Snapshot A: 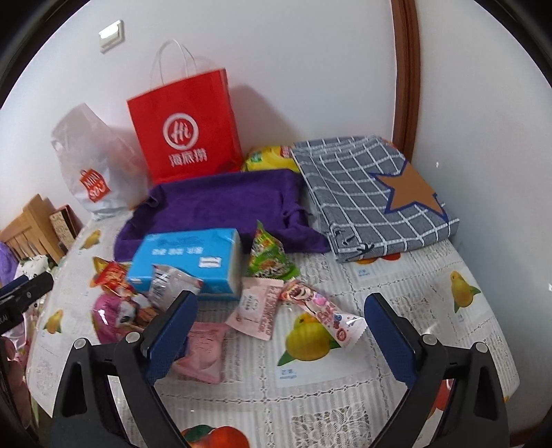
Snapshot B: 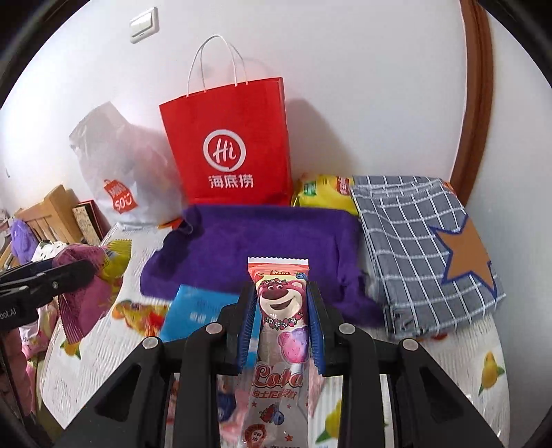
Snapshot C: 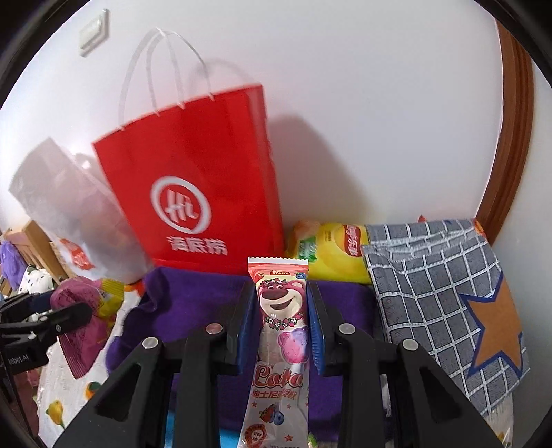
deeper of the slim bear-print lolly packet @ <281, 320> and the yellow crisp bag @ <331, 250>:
The yellow crisp bag
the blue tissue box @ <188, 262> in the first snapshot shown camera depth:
9 inches
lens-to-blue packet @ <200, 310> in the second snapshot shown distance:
9 inches
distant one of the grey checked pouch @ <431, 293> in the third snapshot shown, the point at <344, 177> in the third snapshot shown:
The point at <344, 177> in the third snapshot shown
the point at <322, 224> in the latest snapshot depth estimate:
14 inches
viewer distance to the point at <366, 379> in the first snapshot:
7 inches
